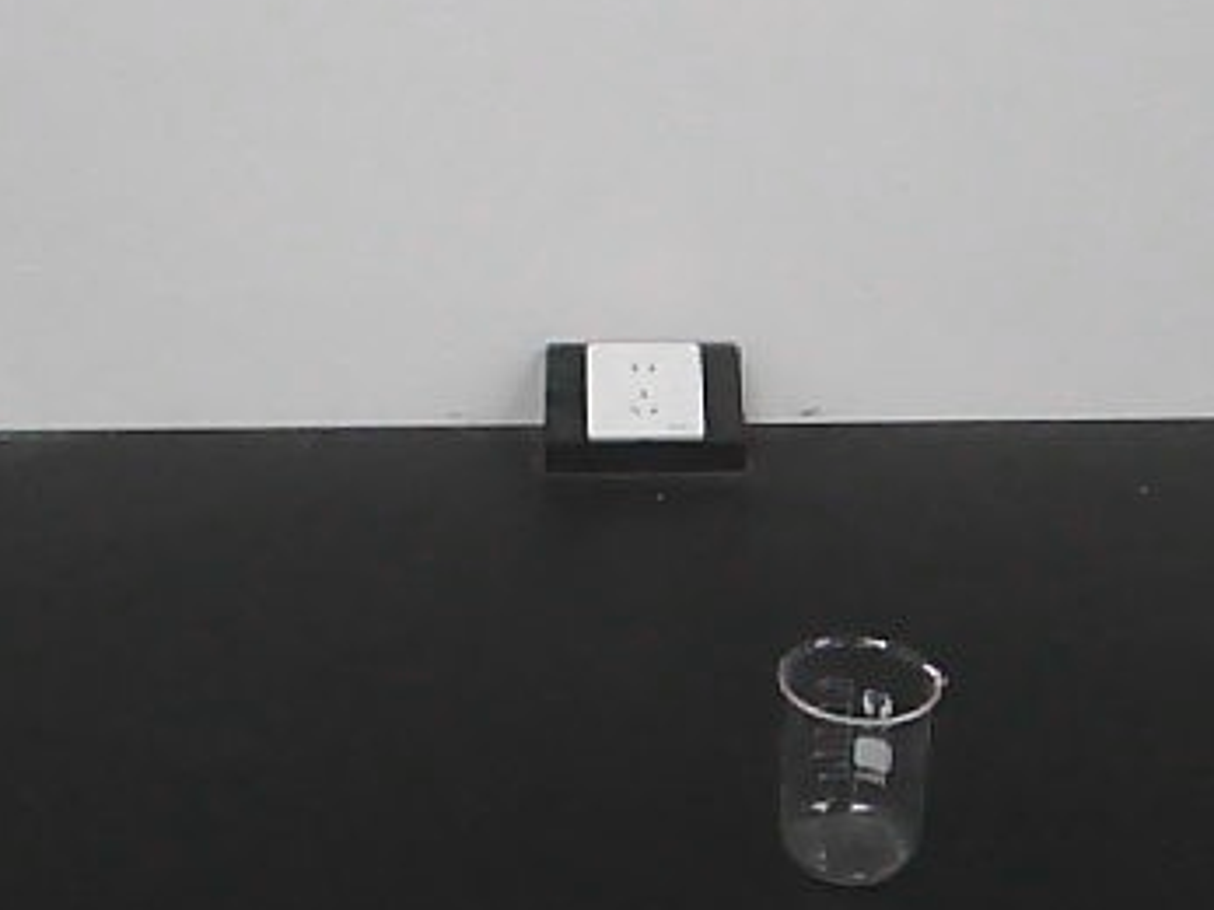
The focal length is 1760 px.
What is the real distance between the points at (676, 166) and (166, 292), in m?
0.381
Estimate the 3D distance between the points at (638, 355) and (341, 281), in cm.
22.3
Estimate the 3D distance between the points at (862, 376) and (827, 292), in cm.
7.3
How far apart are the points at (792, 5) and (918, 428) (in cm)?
32.6
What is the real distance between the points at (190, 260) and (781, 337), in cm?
43.4
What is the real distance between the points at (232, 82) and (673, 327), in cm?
35.7
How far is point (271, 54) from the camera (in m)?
1.207
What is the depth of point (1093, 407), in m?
1.337
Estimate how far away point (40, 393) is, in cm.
131.0
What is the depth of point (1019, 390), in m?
1.327
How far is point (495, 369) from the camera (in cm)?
130.8
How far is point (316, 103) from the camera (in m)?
1.218
